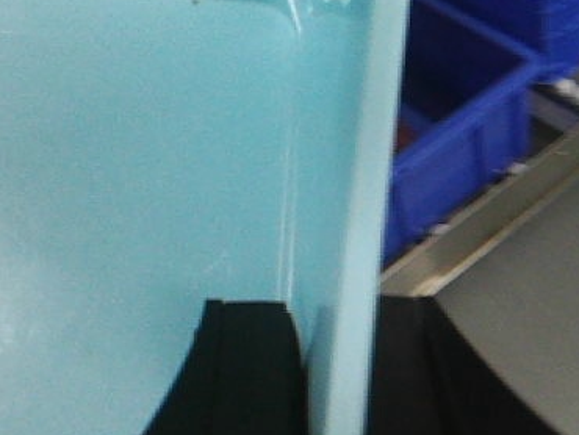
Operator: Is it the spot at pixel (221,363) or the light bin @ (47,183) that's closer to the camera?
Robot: spot at pixel (221,363)
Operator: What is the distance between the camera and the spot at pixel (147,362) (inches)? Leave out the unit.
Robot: 6.8
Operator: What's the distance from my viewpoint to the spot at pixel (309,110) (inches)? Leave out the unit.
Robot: 6.4
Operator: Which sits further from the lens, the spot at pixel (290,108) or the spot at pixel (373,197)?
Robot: spot at pixel (290,108)
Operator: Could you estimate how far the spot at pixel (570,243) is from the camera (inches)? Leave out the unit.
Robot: 46.8
